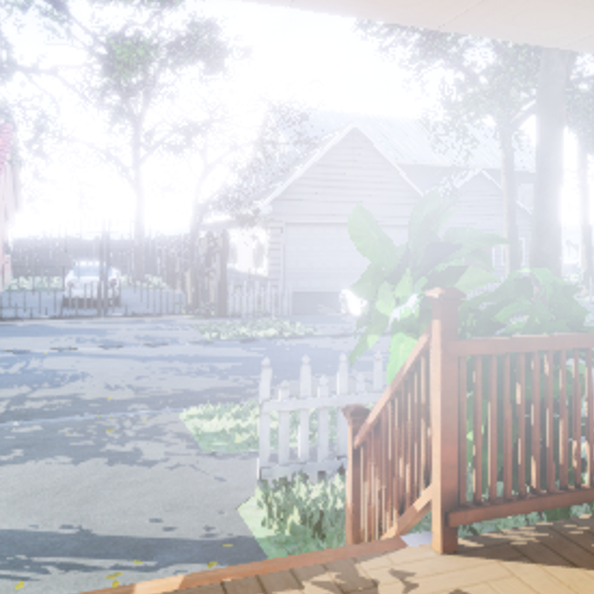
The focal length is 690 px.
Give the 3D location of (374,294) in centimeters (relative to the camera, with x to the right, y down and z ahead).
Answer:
(50, -3, 435)

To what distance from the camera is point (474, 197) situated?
3181 centimetres

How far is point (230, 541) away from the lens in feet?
18.6

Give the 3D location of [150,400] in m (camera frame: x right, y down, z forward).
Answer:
(-2.14, 1.46, 11.44)

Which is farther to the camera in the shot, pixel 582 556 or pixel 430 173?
pixel 430 173

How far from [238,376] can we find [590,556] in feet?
33.7

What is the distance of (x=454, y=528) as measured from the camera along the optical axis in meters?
3.29

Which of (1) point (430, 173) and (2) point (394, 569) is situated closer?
(2) point (394, 569)

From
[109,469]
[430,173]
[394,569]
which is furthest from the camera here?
[430,173]

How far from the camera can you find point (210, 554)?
5.44 m

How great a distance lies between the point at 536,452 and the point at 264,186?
81.5ft

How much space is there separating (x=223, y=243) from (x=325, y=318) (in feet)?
12.8

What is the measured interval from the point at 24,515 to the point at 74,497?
18.1 inches

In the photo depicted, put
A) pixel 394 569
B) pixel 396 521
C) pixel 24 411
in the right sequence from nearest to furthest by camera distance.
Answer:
1. pixel 394 569
2. pixel 396 521
3. pixel 24 411

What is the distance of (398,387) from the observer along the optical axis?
3754 mm

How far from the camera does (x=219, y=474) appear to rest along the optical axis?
7416mm

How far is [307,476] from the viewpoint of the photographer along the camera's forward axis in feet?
22.3

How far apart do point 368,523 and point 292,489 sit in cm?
240

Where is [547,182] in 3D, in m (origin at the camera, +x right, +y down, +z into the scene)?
(3.86, -1.75, 10.06)

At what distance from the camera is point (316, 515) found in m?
5.93

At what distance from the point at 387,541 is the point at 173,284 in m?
31.7

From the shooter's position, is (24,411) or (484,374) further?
(24,411)

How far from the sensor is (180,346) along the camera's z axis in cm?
1717
